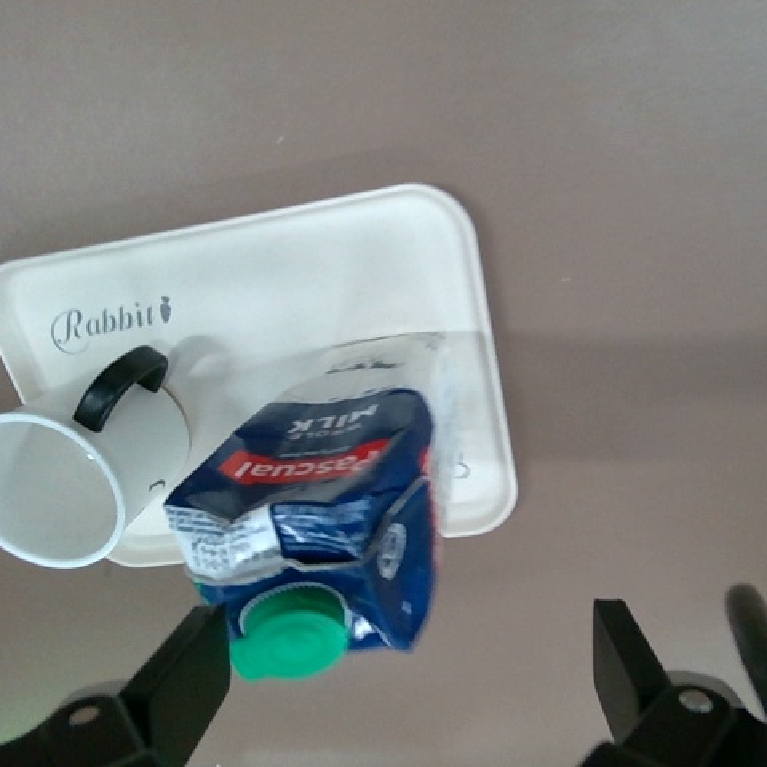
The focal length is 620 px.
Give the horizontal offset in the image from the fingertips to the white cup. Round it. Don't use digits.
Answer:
twenty-two centimetres to the left
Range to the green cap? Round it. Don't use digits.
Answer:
sixteen centimetres
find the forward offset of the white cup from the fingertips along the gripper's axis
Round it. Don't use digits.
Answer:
twenty-one centimetres
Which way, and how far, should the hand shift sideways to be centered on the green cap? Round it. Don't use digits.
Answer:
three centimetres to the left
